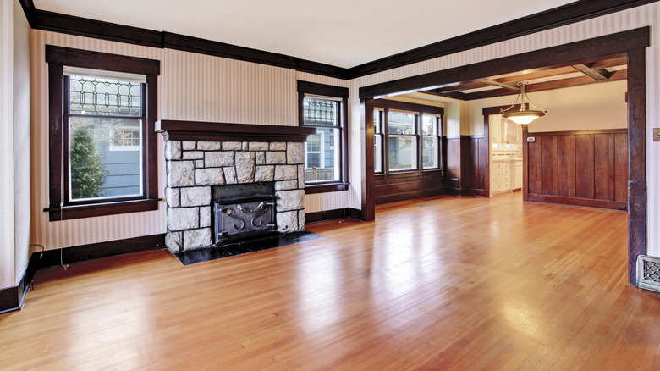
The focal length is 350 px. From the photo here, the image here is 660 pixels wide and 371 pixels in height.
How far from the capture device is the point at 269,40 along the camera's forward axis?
4703 mm

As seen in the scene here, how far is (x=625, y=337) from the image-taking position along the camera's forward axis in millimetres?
2291

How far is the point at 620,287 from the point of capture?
314 centimetres

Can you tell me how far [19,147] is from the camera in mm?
3088

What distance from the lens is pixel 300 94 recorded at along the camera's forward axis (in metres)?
5.82

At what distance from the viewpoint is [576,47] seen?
3.59 meters

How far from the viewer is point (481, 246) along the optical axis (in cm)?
456

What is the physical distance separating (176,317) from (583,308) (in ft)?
10.4

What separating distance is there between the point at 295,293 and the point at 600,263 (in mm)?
3372

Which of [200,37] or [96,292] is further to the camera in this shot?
[200,37]

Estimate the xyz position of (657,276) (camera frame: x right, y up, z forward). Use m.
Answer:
(2.91, -0.81, 3.08)

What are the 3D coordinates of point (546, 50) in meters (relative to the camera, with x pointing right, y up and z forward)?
(2.37, 1.48, 3.80)

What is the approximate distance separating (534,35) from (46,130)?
5496 mm

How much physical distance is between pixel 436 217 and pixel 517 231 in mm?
1547

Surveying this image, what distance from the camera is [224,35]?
452 centimetres

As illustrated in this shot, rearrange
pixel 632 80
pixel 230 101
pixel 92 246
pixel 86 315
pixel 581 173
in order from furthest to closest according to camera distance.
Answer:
pixel 581 173 → pixel 230 101 → pixel 92 246 → pixel 632 80 → pixel 86 315

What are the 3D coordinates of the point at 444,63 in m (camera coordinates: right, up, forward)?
(1.58, 1.69, 4.78)

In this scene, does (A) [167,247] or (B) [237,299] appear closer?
(B) [237,299]

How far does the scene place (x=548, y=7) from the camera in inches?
144

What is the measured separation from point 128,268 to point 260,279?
157cm

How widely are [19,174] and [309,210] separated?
386 cm

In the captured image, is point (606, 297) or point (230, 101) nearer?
point (606, 297)

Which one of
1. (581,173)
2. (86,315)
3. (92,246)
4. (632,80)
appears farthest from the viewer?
(581,173)
